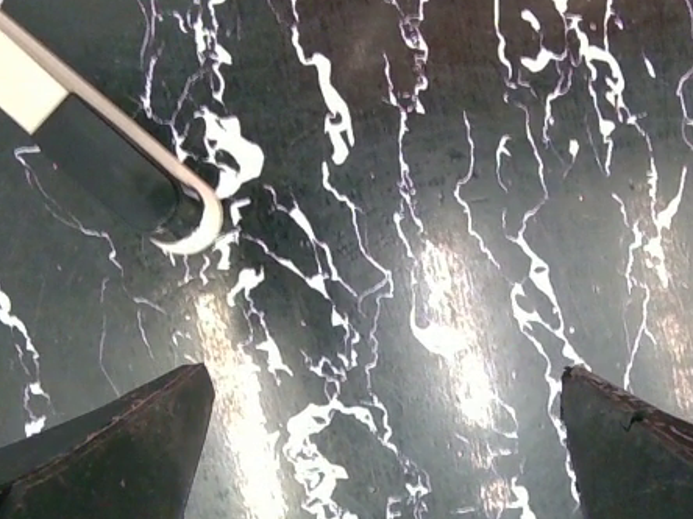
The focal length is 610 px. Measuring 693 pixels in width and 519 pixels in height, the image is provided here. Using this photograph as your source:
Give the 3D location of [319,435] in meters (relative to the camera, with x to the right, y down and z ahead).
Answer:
(-0.014, 0.091, 0.310)

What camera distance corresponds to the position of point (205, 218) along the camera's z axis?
29.5cm

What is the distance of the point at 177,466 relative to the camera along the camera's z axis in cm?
12.7

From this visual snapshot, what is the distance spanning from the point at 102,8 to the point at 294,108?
0.097 meters

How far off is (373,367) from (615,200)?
15.6 centimetres

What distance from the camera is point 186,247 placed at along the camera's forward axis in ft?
0.974

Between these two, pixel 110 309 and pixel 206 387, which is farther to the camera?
pixel 110 309

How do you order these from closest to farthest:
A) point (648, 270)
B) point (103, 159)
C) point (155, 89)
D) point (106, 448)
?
point (106, 448)
point (103, 159)
point (155, 89)
point (648, 270)

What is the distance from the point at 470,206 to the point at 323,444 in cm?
14.4

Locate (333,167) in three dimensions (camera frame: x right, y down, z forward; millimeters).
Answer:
(-6, -45, 306)

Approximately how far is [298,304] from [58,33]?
167 mm

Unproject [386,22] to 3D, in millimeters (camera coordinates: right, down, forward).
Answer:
(20, -116, 305)

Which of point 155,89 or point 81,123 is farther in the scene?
point 155,89

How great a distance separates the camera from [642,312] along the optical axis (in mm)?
321

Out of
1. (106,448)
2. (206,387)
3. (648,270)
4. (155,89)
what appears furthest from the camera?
(648,270)

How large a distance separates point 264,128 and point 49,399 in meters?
0.168

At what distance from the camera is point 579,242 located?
31.7cm

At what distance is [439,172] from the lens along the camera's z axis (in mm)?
310

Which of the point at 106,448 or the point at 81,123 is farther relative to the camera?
the point at 81,123

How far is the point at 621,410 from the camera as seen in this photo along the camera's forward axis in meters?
0.106

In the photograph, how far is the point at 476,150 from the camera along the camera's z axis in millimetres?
311

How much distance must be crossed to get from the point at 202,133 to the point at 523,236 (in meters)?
0.169

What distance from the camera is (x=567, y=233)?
316mm
